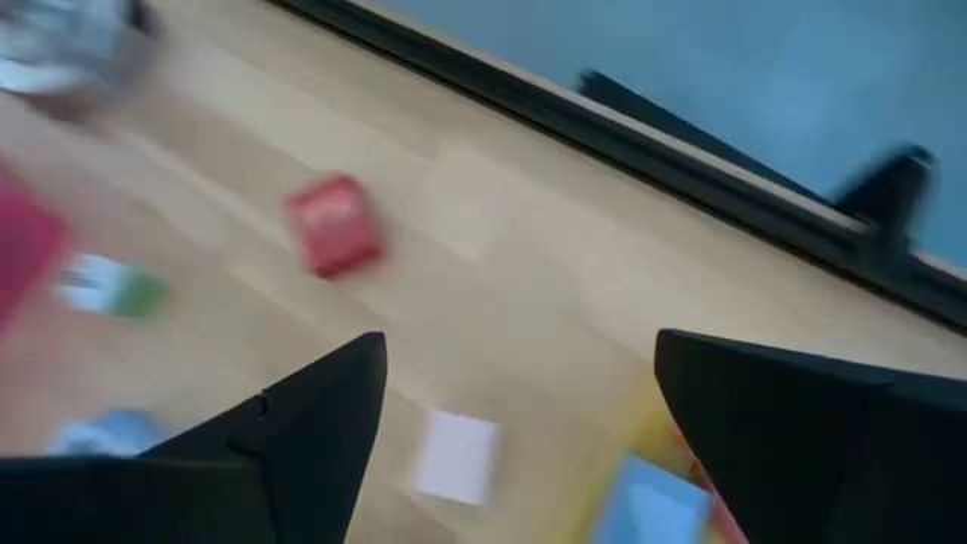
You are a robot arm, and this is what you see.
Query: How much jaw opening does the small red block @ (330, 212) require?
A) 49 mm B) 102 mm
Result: A) 49 mm
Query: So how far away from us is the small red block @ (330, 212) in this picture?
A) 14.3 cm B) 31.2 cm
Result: B) 31.2 cm
